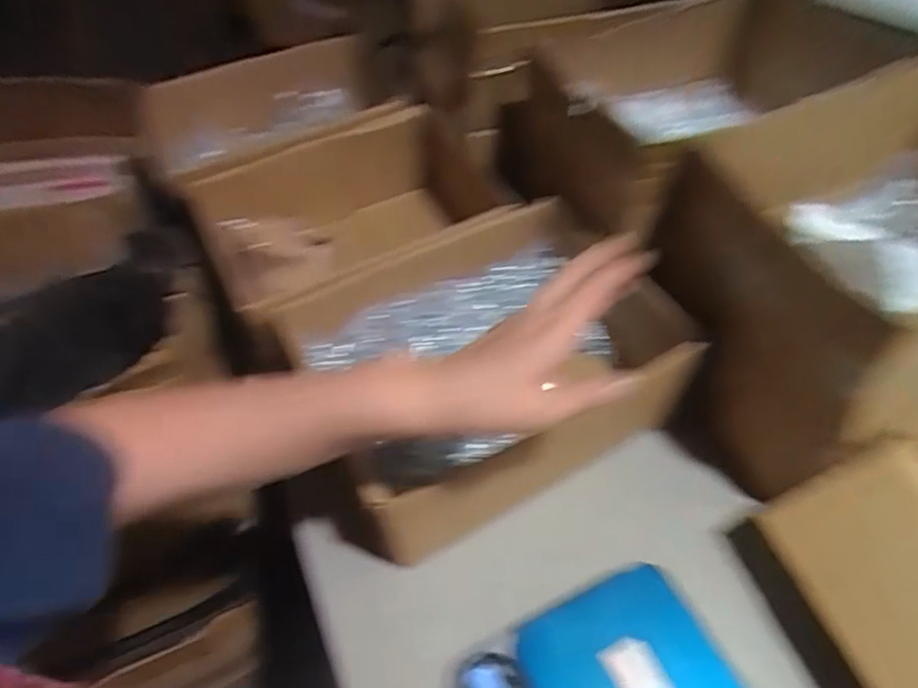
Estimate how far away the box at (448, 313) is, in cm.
57.0
